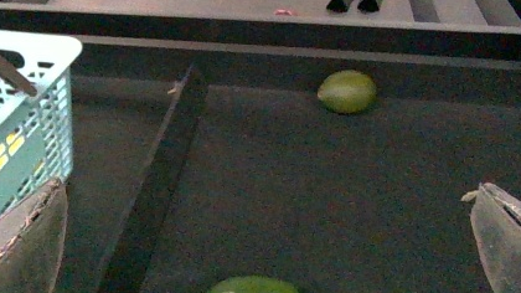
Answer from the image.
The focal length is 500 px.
Question: If this picture were projected onto a screen, which side would the lemon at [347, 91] be on for the audience in front: left or right?
Answer: right

Question: To push the lemon off the nearer of the photo's left and right edges, which side of it do I poke, left or right?
Answer: left

